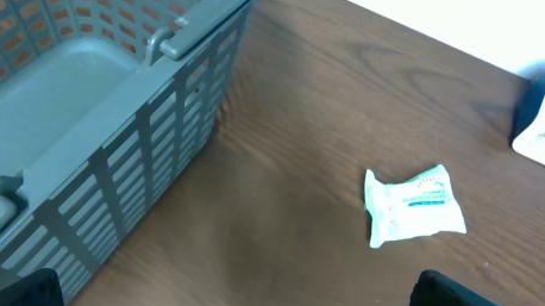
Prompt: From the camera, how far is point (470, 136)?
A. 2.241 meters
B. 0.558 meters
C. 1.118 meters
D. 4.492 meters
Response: B.

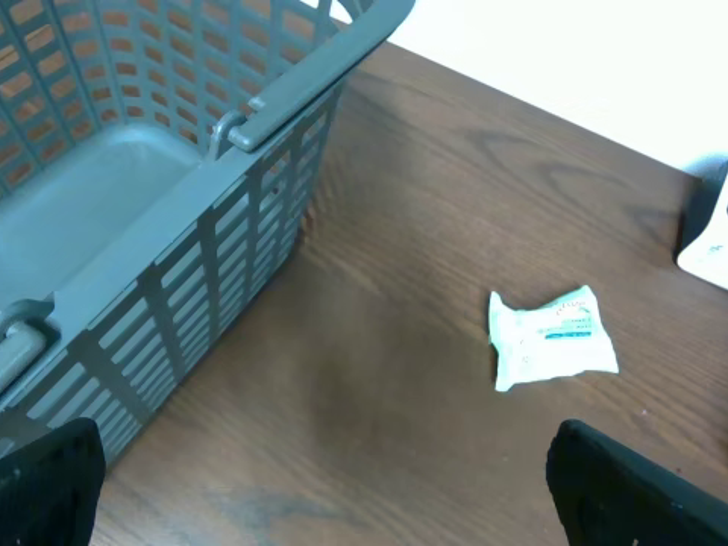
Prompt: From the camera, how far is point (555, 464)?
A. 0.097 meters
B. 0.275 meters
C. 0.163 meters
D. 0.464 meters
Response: A.

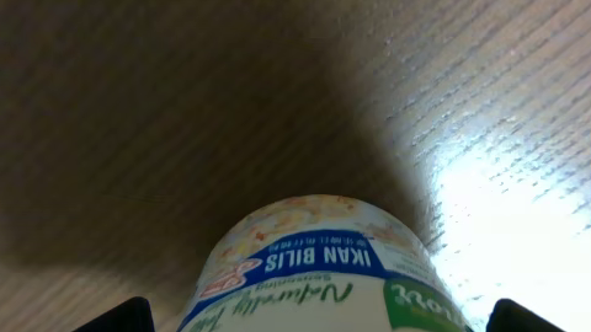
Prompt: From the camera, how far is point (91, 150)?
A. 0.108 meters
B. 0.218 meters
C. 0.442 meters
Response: A.

